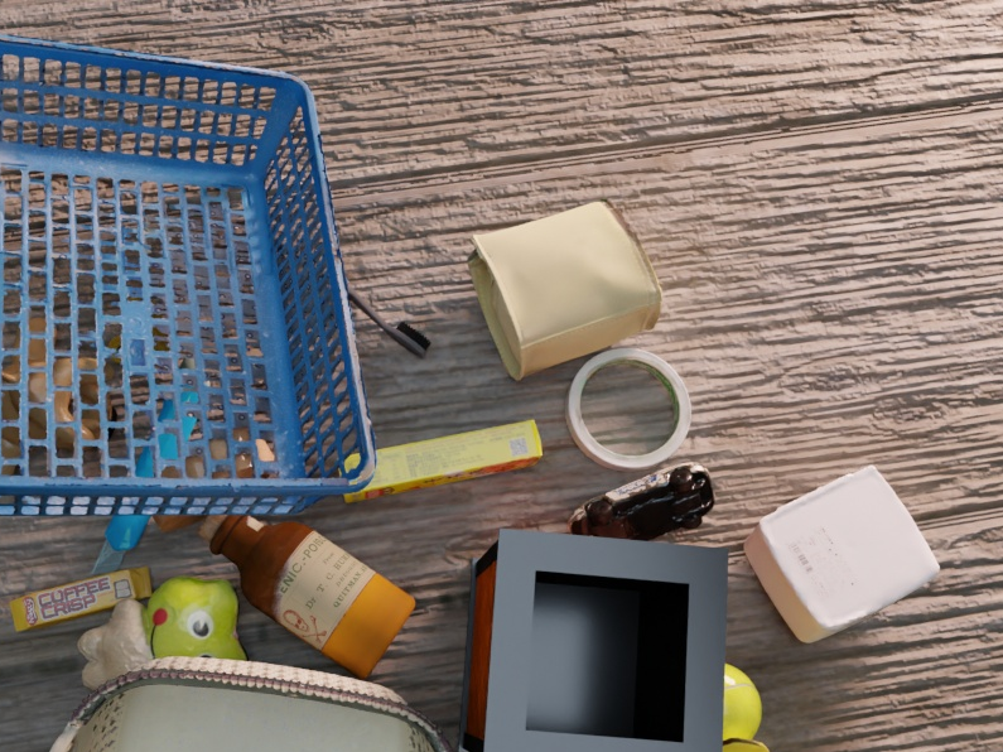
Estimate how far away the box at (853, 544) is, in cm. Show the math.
Edge pixels: (766, 593), (910, 513)
Physical span ≈ 12.3 cm
Span in pixels = √((910 − 766)² + (593 − 513)²) = 165 px
Focal length ≈ 1160 px
Distance = focal length × physical span / span in pixels = 1160 × 12.3 / 165 = 86.5 cm
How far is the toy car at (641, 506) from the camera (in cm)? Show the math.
Edge pixels: (569, 530), (713, 488)
Physical span ≈ 11.1 cm
Span in pixels = √((713 − 569)² + (530 − 488)²) = 150 px
Distance = focal length × physical span / span in pixels = 1160 × 11.1 / 150 = 85.8 cm
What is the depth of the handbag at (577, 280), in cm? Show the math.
Edge pixels: (483, 316), (647, 258)
Physical span ≈ 13.0 cm
Span in pixels = √((647 − 483)² + (316 − 258)²) = 174 px
Distance = focal length × physical span / span in pixels = 1160 × 13.0 / 174 = 86.7 cm
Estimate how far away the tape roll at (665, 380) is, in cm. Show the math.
Edge pixels: (566, 409), (691, 409)
Physical span ≈ 9.5 cm
Span in pixels = 691 − 566 = 125 px
Distance = focal length × physical span / span in pixels = 1160 × 9.5 / 125 = 88.2 cm
